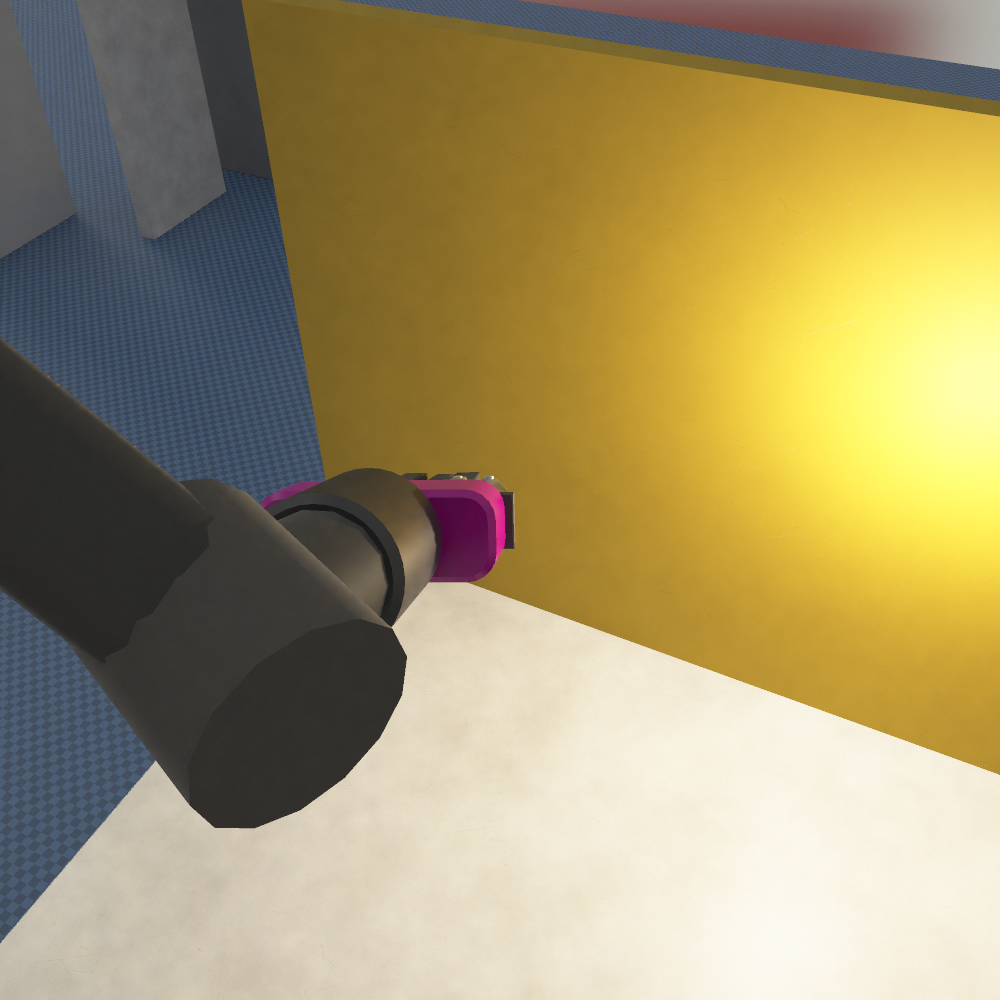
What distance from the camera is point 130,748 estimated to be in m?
1.705

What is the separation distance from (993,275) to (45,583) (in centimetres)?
52.0

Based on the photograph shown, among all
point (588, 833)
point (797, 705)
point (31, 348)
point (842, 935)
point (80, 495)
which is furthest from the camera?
point (31, 348)

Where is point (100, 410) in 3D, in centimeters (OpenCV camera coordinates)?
(-92.7, -20.8, 238.2)

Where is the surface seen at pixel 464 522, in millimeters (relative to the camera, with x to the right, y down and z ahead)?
(-13, 8, 381)

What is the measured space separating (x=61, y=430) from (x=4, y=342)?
32 mm

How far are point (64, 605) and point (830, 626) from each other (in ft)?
2.160

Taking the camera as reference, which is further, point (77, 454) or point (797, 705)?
point (797, 705)

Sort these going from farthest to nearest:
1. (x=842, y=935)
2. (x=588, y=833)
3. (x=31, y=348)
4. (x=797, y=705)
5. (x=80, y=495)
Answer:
(x=31, y=348), (x=797, y=705), (x=588, y=833), (x=842, y=935), (x=80, y=495)

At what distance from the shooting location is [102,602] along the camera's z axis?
22.4cm

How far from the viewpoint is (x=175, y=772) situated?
21.7cm

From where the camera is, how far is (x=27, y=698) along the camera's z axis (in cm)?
178.3

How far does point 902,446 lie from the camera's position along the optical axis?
25.74 inches

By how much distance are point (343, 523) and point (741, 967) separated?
1.761ft

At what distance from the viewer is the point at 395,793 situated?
2.602 feet

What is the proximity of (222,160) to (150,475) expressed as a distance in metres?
3.330

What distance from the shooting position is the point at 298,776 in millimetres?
239

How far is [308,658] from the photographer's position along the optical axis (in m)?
0.218

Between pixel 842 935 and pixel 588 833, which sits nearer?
pixel 842 935

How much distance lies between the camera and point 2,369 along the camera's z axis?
22.9 cm

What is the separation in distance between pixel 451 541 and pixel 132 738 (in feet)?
4.967

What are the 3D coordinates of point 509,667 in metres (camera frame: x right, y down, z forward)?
(0.008, 0.144, 0.881)
